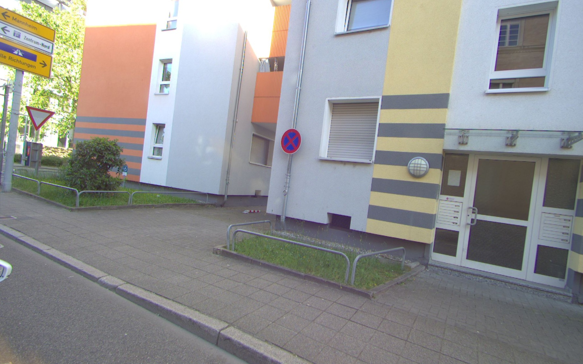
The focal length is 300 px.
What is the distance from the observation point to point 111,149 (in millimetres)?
9239

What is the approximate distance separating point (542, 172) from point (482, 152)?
3.41 feet

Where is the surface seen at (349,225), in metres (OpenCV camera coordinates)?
(1.29, 0.78, 6.88)

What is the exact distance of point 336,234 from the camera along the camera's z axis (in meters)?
6.82

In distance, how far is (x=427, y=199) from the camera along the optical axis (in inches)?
226

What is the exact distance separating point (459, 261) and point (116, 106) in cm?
1572

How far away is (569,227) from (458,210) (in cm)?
165

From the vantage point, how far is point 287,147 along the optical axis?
7164mm

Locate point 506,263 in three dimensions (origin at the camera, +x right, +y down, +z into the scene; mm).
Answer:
(3895, 1290, 5467)

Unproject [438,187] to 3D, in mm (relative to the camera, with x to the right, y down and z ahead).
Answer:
(2777, -49, 5700)

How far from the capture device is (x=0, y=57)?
29.3ft

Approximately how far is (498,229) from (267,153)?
37.4ft

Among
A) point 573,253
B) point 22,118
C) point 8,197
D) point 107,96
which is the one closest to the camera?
point 573,253

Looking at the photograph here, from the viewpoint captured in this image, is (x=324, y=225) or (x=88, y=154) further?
(x=88, y=154)

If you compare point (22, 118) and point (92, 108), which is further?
point (22, 118)

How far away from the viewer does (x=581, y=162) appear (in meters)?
5.01

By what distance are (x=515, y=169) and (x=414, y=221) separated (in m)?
2.82

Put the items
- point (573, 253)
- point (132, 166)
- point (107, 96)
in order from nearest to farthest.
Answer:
point (573, 253) < point (132, 166) < point (107, 96)

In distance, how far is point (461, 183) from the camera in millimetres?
5872

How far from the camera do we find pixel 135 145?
1397 centimetres

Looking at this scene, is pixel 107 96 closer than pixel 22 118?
Yes

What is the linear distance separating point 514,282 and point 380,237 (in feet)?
7.75

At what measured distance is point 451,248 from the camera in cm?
591
